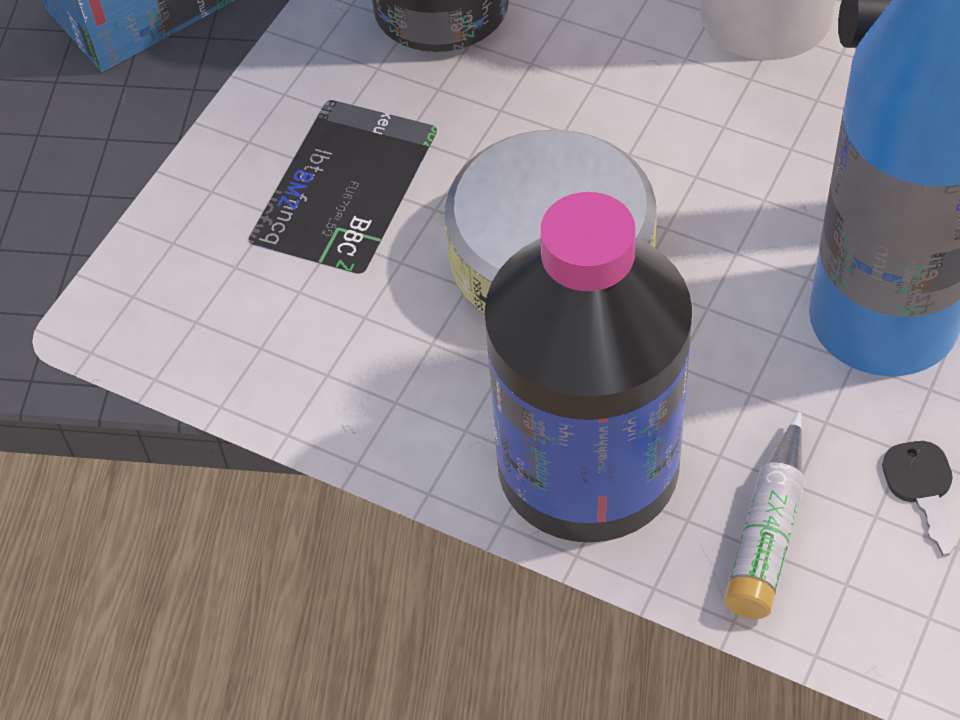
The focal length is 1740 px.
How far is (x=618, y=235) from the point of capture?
0.55 meters

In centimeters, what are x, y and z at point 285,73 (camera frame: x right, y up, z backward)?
(-8.8, 13.0, -79.0)

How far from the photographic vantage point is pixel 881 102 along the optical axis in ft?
1.88

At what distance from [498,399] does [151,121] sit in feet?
0.86

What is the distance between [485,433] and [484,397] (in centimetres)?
1.7

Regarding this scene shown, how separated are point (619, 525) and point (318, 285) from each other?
0.560ft

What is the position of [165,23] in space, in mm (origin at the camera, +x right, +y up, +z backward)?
(-145, 155, -800)

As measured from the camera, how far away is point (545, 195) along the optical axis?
696 mm

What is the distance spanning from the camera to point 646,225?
0.69m

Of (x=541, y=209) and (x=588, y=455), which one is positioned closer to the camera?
(x=588, y=455)

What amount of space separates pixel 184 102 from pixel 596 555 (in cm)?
29.4

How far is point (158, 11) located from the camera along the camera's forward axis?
2.599 feet

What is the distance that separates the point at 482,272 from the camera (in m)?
0.68

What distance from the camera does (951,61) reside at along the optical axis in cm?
55.1

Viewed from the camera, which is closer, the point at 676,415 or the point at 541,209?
the point at 676,415

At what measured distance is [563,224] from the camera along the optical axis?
549mm

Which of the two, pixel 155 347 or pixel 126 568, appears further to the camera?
pixel 126 568
